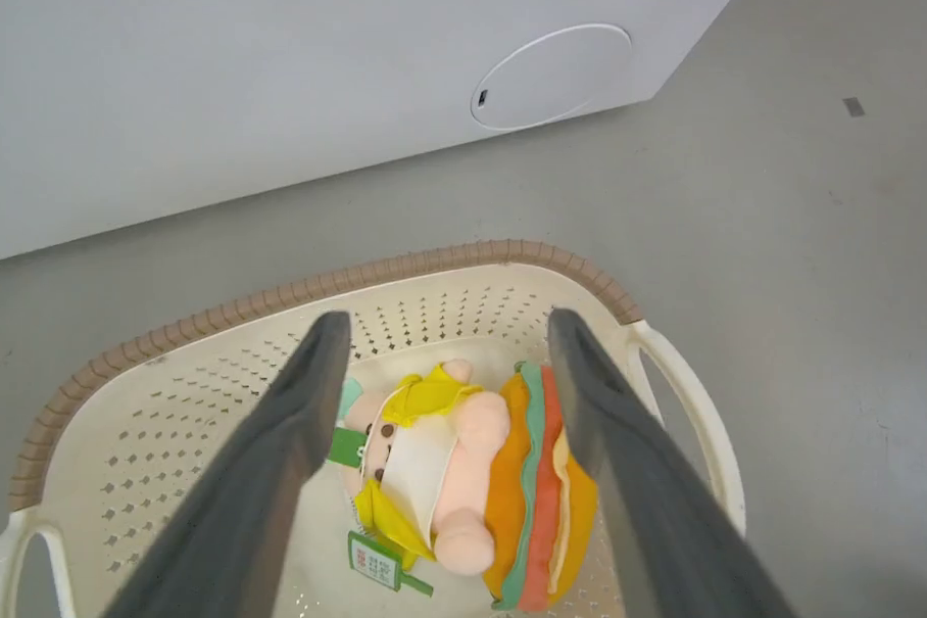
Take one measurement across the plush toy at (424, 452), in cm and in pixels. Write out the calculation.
True span ≈ 11.0 cm
Edges: (416, 558), (431, 371)
Span in pixels = √((431 - 416)² + (558 - 371)²) = 188 px
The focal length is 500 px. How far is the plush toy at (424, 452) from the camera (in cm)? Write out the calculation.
Distance = focal length · true span / span in pixels = 500 · 11.0 / 188 = 29.3 cm
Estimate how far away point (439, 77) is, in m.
0.305
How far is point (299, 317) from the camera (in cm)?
25.7
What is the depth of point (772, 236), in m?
0.427
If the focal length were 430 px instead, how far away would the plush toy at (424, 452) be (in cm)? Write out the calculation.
Distance = focal length · true span / span in pixels = 430 · 11.0 / 188 = 25.2 cm
